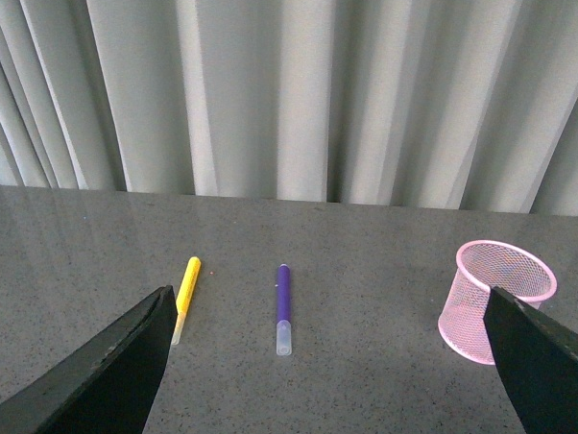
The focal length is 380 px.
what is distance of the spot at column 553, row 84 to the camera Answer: About 55.4 cm.
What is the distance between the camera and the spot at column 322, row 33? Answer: About 51.8 cm.
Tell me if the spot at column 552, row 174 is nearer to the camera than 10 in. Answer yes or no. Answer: no
